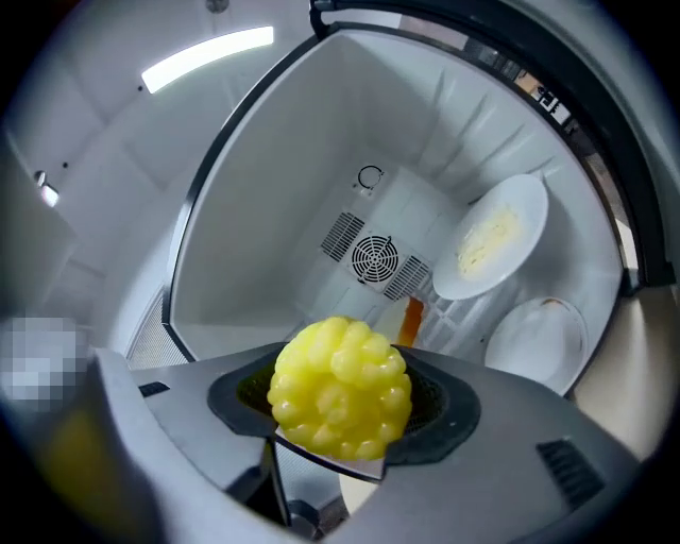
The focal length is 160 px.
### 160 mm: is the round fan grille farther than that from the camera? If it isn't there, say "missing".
yes

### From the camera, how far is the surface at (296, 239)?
266 mm

